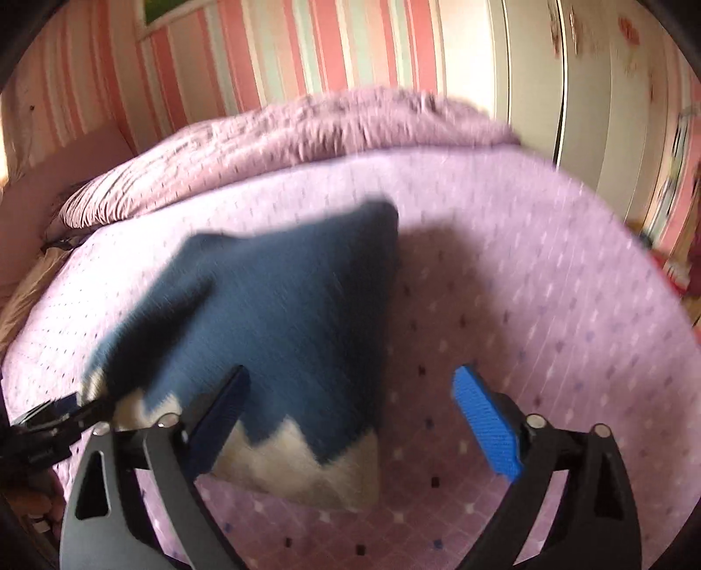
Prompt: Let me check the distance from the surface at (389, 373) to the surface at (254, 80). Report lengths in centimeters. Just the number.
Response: 169.2

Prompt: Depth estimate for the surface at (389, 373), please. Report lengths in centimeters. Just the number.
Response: 23.1

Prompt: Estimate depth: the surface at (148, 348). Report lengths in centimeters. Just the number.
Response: 17.7

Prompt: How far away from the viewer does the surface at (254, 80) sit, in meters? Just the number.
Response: 1.150

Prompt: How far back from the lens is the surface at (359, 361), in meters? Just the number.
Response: 0.160

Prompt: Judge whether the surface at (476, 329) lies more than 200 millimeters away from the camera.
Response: Yep.

